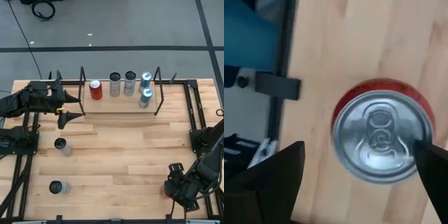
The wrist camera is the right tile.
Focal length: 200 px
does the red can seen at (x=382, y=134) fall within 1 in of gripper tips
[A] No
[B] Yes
B
